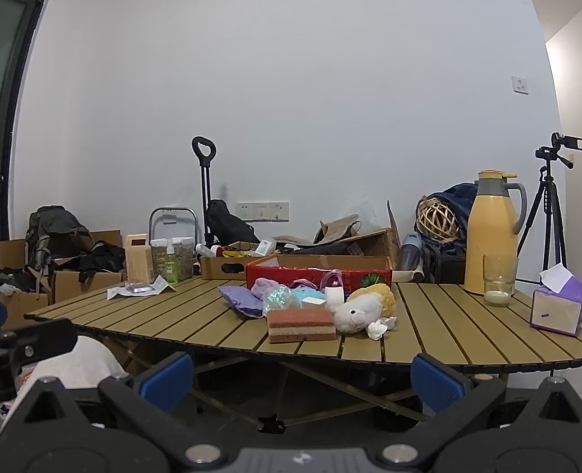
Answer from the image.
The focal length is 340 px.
(1) So how far away from us is the purple pouch at pixel (239,301) in this picture?
Solution: 597mm.
(2) So how far away from us is the tripod at pixel (548,212) in this picture?
Solution: 1010mm.
(3) So how far away from us is point (252,206) in this picture?
Solution: 1563mm.
(4) So how far away from us is the red-topped sponge at pixel (301,325) in this picture?
Solution: 475mm.
